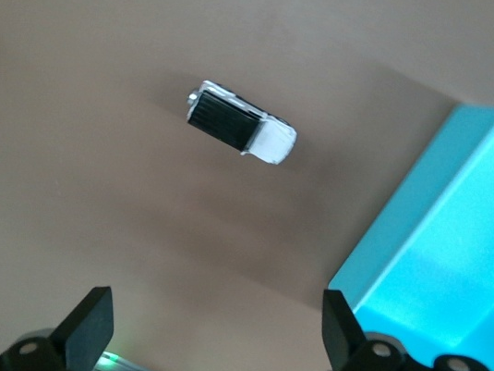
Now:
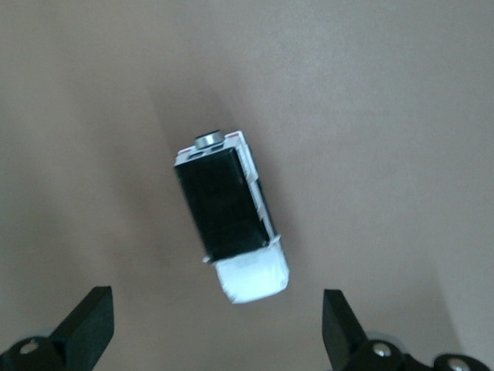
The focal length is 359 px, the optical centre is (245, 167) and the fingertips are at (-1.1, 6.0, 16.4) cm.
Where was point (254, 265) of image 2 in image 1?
[267, 136]
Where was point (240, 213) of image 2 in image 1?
[232, 117]
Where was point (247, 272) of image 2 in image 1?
[268, 143]
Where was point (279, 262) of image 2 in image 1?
[278, 124]
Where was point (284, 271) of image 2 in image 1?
[282, 125]
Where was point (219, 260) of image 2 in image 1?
[248, 149]
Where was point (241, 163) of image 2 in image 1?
[214, 94]
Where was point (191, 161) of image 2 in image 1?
[192, 113]
